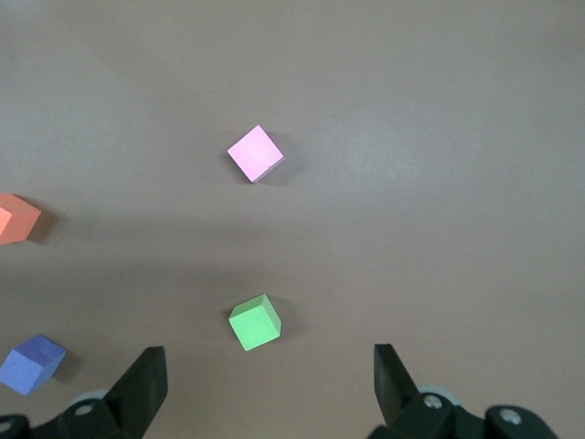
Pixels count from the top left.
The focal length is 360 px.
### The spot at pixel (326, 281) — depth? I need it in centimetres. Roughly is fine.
61

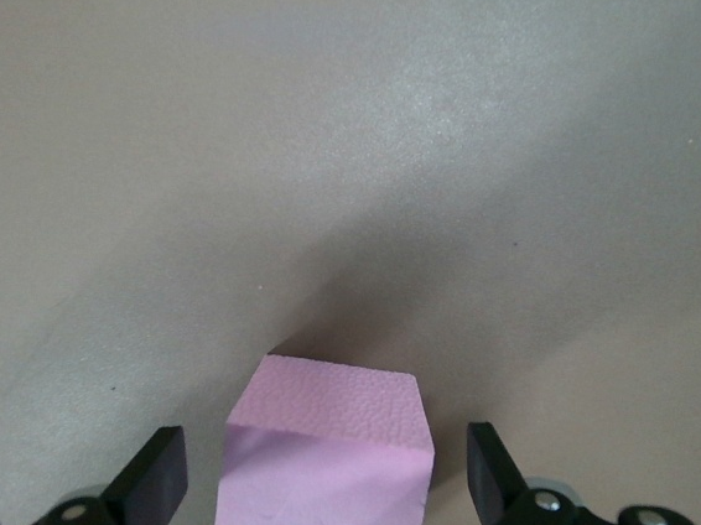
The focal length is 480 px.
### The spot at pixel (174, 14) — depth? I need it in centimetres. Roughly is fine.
18

